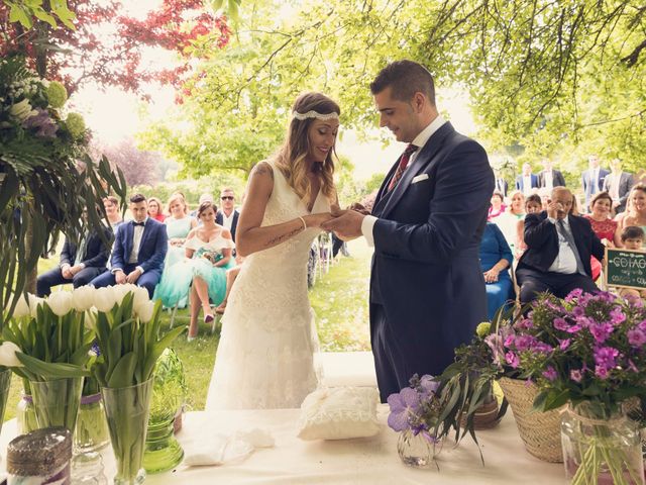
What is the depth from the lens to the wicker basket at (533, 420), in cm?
114.3
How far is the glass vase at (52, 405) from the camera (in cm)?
103.7
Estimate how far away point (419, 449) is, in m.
1.16
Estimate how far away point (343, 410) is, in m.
1.24
